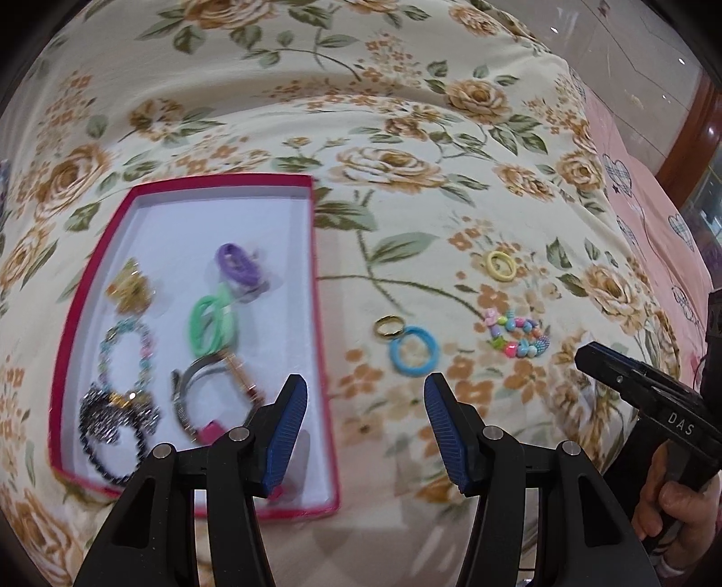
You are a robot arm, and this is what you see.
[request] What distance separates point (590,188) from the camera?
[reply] Around 46.6 cm.
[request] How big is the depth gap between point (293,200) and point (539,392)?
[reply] Around 8.8 cm.
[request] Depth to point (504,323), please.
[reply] Around 22.8 cm.
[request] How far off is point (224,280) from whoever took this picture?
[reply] Around 20.5 cm.
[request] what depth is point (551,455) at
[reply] Around 6.3 cm.
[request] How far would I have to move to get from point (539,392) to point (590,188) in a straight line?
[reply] Around 61.6 cm.
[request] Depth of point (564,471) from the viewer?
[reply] Around 5.3 cm.
